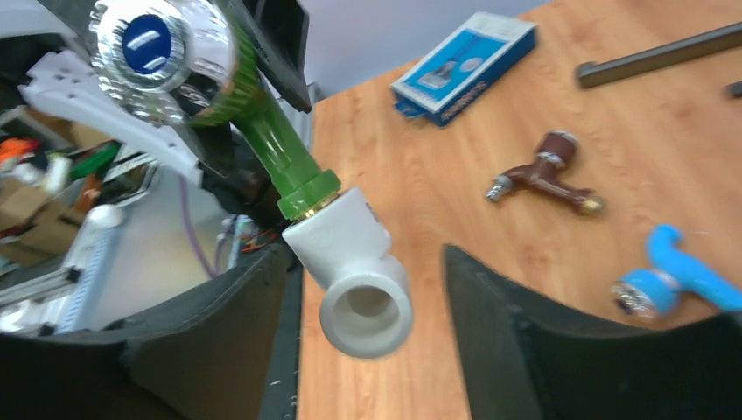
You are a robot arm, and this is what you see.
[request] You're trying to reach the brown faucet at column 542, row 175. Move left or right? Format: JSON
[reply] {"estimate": "right"}
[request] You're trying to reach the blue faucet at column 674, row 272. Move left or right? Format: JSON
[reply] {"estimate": "right"}
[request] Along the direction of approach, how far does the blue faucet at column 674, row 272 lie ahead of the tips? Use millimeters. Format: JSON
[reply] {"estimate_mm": 68}
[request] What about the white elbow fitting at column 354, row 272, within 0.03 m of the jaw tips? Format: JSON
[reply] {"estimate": true}
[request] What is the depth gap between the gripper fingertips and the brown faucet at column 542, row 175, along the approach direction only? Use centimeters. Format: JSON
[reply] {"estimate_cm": 19.9}
